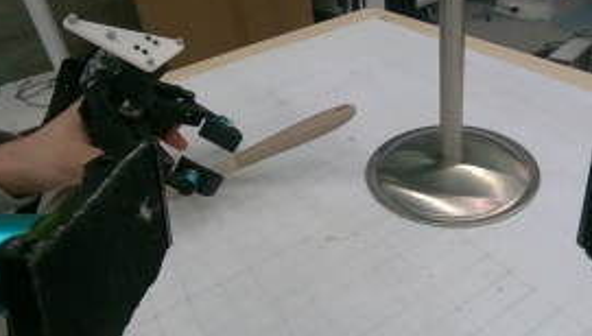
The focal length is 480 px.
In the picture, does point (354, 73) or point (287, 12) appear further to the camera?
point (287, 12)

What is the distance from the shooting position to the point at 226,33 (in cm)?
223.5

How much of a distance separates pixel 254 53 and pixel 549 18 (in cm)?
237.6

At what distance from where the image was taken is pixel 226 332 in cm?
31.7

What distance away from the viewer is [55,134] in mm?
405

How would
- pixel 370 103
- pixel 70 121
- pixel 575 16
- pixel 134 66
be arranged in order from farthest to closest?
1. pixel 575 16
2. pixel 370 103
3. pixel 70 121
4. pixel 134 66

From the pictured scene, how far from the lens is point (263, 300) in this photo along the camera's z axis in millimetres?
334

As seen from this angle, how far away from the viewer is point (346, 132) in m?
0.499

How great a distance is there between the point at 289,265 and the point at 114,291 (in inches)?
11.17

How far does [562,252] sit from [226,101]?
1.379 ft

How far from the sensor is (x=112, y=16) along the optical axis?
280.5cm

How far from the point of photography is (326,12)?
8.828ft

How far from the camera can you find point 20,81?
9.286 ft

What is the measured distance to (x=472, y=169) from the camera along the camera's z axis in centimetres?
40.1

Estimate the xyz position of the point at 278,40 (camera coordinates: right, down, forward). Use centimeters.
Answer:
(-2.7, -20.9, 76.8)

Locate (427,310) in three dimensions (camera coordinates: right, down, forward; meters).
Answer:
(0.084, 0.091, 0.303)

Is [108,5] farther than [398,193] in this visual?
Yes

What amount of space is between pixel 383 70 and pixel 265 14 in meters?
1.776

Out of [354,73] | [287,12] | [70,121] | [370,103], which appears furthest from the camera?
[287,12]

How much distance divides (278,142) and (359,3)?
1.442 m

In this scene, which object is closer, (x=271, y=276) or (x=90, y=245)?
(x=90, y=245)

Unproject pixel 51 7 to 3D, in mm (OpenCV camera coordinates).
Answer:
(-1354, -895, 2662)

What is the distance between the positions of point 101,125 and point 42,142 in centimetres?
5.6
